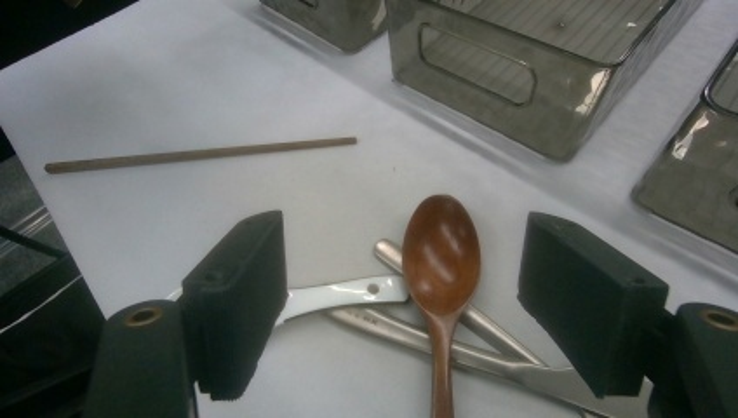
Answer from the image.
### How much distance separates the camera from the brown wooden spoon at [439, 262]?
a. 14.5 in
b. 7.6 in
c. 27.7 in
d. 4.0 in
b.

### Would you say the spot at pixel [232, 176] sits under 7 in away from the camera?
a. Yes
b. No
b.

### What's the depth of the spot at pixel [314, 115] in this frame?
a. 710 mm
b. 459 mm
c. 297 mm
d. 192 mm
c.

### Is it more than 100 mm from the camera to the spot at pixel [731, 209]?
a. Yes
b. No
a.

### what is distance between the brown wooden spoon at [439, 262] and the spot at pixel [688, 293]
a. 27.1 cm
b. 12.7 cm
b.

